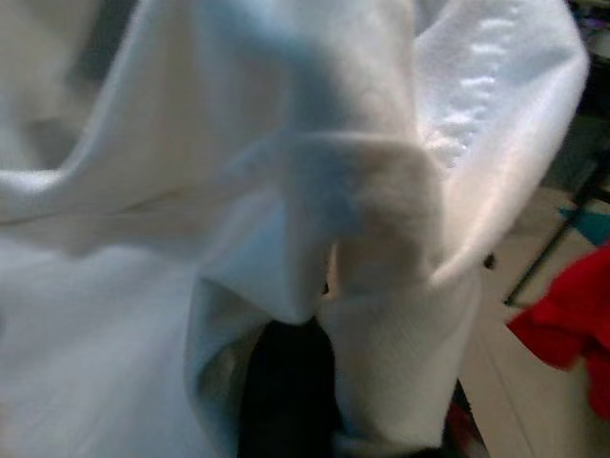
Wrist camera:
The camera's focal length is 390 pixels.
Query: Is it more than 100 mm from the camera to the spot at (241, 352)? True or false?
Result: false
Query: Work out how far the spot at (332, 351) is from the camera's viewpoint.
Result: Depth: 66 mm.
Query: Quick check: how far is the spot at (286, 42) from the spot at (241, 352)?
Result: roughly 53 mm
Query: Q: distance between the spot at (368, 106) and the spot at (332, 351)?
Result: approx 41 mm
